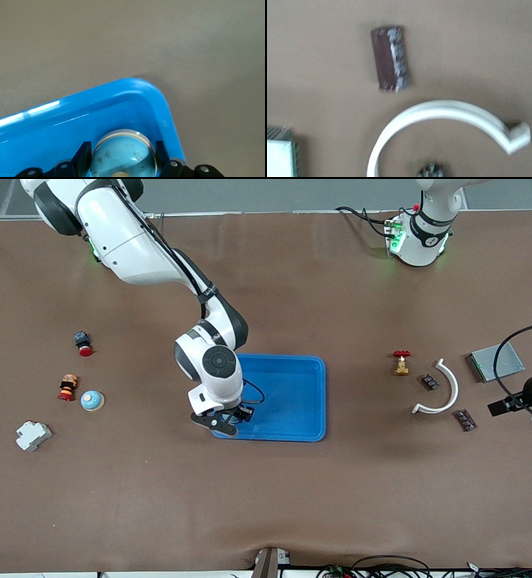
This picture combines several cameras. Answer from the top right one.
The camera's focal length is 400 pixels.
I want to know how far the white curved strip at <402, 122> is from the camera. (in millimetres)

I'd say 407 millimetres.

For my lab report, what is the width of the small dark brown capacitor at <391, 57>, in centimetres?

That'd be about 3.1 centimetres.

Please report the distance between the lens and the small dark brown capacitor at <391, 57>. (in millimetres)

The depth is 390 millimetres.

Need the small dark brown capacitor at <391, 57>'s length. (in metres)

Probably 0.064 metres.

